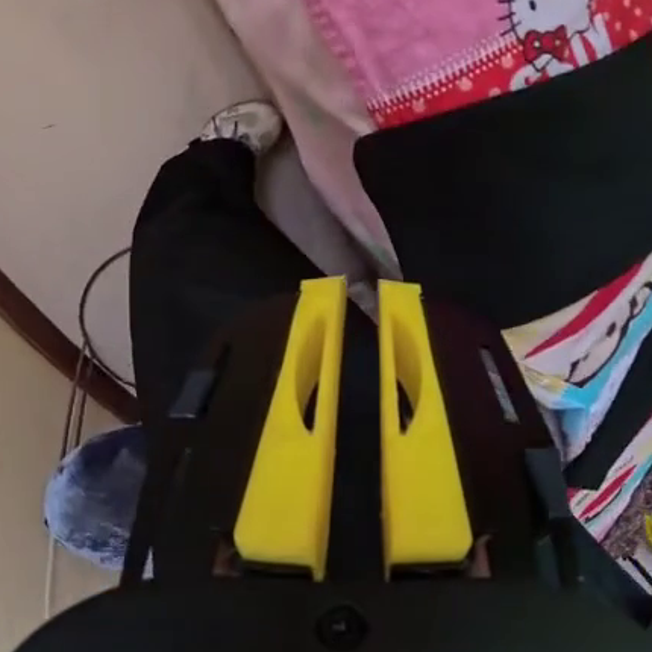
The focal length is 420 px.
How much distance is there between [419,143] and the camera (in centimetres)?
20.7

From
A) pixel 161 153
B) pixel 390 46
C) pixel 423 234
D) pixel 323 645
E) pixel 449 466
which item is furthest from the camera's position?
pixel 161 153

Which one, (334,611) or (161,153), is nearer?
(334,611)

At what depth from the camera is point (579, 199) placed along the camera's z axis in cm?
20.3

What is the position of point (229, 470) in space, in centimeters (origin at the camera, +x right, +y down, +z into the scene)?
(-1.8, 2.7, 7.5)

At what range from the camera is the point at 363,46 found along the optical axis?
0.570 feet

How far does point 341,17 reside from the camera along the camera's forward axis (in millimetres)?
162

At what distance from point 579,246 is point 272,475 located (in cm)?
22.1

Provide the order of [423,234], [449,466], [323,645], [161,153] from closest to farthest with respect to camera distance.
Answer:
[323,645] → [449,466] → [423,234] → [161,153]

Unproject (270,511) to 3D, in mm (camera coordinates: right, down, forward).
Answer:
(-10, 32, 69)

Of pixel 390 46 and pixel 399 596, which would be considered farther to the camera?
pixel 390 46

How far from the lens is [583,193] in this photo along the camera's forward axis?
0.660 ft

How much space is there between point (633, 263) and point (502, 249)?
0.10 metres

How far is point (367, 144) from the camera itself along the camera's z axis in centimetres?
22.0

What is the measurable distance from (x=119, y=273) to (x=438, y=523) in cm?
85.4

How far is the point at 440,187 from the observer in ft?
0.72

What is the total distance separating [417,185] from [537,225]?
71mm

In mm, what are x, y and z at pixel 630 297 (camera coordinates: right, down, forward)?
(208, -16, 244)

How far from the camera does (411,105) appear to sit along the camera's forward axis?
0.637 feet

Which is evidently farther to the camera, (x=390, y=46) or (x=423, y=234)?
(x=423, y=234)

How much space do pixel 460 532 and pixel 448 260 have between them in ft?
0.65

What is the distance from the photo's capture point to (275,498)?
0.07 meters

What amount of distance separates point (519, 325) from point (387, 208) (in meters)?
0.11
